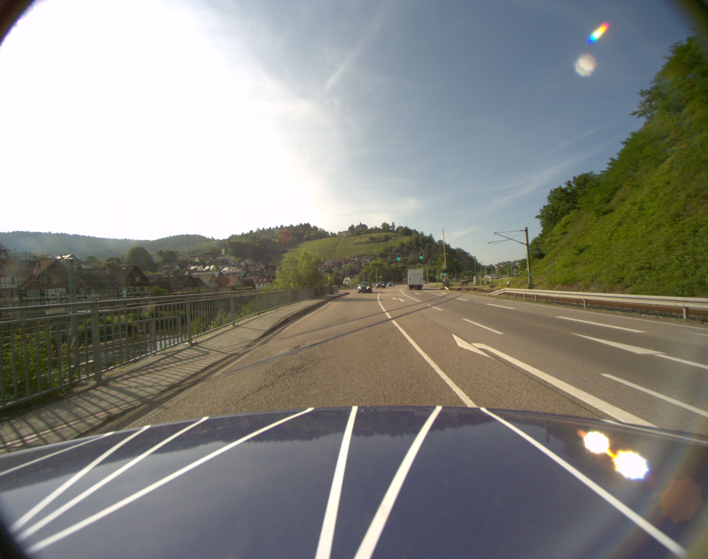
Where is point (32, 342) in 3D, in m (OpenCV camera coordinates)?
(-4.68, 0.87, 3.61)

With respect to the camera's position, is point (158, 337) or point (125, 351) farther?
point (158, 337)

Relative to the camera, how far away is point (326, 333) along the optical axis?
335 inches

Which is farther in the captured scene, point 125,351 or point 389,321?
point 389,321

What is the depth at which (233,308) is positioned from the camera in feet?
29.7

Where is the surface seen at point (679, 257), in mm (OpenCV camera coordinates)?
(18600, -1431, 14278)

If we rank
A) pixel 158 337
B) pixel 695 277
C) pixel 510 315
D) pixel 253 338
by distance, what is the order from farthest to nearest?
pixel 695 277 → pixel 510 315 → pixel 253 338 → pixel 158 337

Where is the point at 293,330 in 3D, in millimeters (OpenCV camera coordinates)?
(-2282, 1775, 9210)

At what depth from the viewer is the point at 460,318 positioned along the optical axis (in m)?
11.0

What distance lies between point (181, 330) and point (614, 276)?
2585 centimetres

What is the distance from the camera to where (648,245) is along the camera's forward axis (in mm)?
18129

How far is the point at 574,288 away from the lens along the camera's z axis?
870 inches

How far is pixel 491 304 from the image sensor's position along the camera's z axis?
58.0ft

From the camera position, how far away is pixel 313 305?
17.0m

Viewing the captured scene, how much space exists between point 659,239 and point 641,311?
10832 millimetres

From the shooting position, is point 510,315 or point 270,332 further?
point 510,315

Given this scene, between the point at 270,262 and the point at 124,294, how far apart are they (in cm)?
1833

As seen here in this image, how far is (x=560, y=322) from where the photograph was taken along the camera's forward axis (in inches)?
365

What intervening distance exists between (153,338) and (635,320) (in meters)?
15.2

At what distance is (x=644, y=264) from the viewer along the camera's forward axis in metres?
16.0

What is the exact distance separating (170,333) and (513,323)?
35.9 feet

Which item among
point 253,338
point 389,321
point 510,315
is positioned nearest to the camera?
point 253,338

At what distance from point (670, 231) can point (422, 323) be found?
22.3 metres
